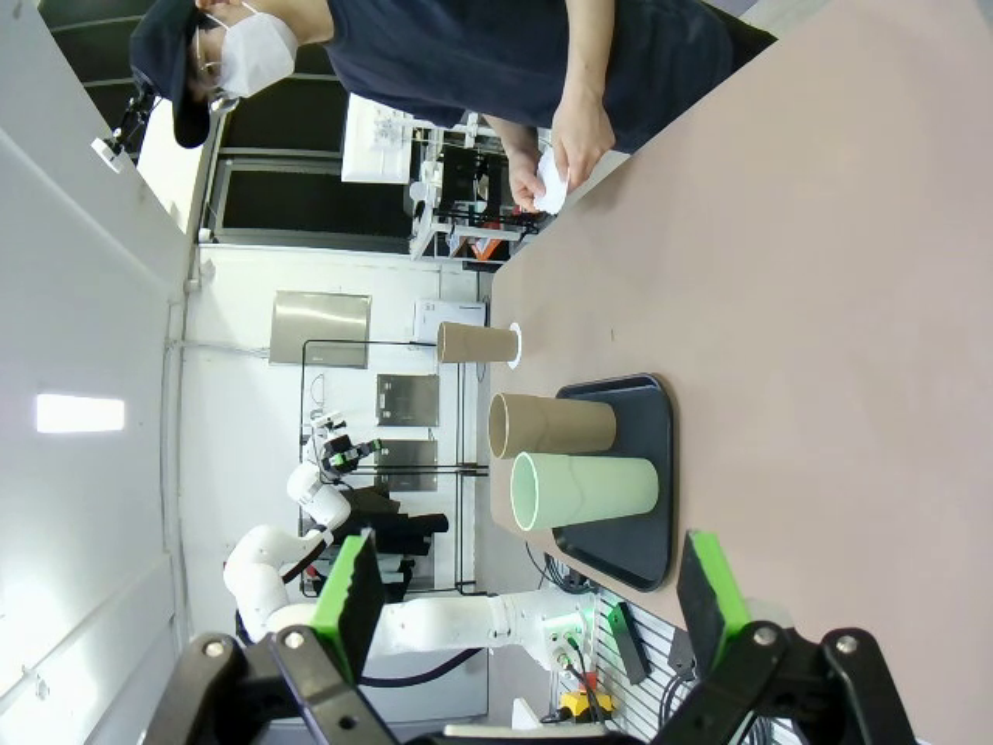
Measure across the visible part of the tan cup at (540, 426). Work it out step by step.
Real span ≈ 16.9 cm
Endpoints: (489, 426), (615, 426)
Apparent span = 615 - 489 = 126 px
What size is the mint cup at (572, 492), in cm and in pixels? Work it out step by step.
Real span ≈ 17.3 cm
Endpoints: (511, 492), (657, 492)
Apparent span = 657 - 511 = 146 px
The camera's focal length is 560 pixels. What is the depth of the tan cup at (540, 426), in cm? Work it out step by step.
Distance = focal length × real span / apparent span = 560 × 16.9 / 126 = 75.1 cm
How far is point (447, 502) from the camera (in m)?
4.597
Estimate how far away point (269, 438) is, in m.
4.266
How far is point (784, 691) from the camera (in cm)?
8.3
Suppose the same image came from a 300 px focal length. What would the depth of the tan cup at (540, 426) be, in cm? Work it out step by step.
Distance = focal length × real span / apparent span = 300 × 16.9 / 126 = 40.2 cm
